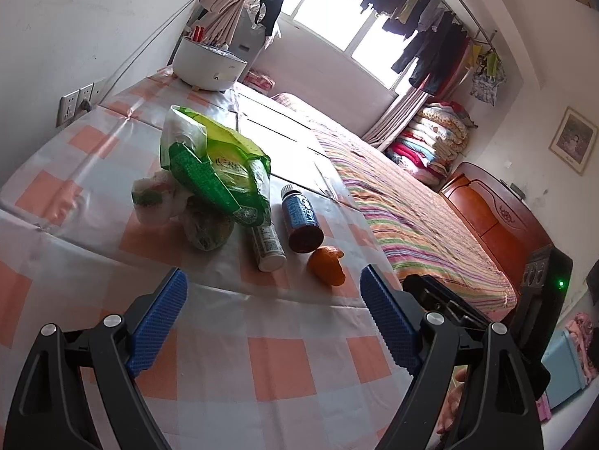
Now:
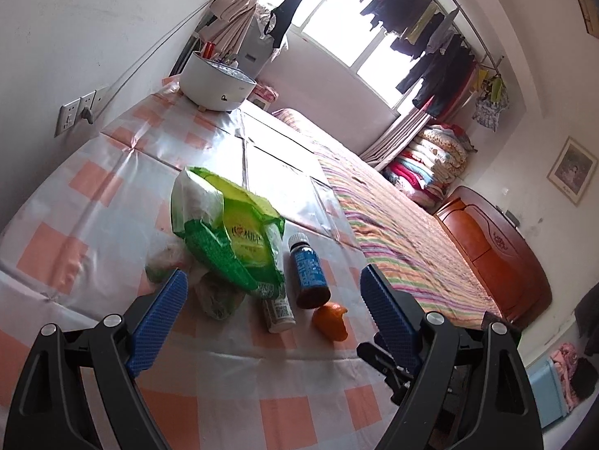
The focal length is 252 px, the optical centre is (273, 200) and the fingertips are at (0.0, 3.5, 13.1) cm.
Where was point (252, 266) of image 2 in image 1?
[234, 190]
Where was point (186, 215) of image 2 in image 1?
[170, 142]
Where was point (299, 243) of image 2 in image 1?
[291, 191]
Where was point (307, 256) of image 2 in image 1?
[298, 200]
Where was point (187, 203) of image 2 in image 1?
[170, 131]
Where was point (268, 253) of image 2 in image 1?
[251, 182]
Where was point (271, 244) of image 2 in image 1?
[255, 174]
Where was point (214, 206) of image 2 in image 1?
[197, 135]
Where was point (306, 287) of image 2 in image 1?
[297, 226]
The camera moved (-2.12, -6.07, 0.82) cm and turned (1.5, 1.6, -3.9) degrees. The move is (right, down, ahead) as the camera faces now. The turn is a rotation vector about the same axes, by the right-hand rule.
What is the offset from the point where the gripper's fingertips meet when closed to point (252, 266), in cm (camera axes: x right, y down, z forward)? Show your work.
Same point in image 1: (234, 190)
Lens distortion: small
Without the rotation = (234, 190) rotated by (-1.5, -1.6, 3.9) degrees = (227, 194)
Parallax in y = 194 − 266 = -72 px
Pixels from centre = 194 − 200 = -6 px
Depth = (focal length × move down − pixels from centre × move ahead) ÷ parallax = (252 × (-6.07) − (-6) × 0.82) ÷ (-72) = (-1529.64 − (-4.92)) ÷ (-72) = -1524.72 ÷ (-72) = 21.2 cm
Right of the camera ≈ -1.8 cm
Down from the camera ≈ 5.7 cm
From the fingertips = (right, down, depth) − fingertips = (-1.8, 5.7, 21.2) − (0.0, 3.5, 13.1) = (-1.8, 2.2, 8.1) cm
Between the fingers? no
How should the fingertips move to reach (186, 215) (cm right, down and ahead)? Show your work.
Same point in image 1: (170, 142)
Lens distortion: too large to triangulate
Estimated depth ≈ 18.4 cm
Right of the camera ≈ -6.7 cm
Down from the camera ≈ 1.2 cm
From the fingertips = (right, down, depth) − fingertips = (-6.7, 1.2, 18.4) − (0.0, 3.5, 13.1) = (-6.7, -2.3, 5.3) cm
Between the fingers? no
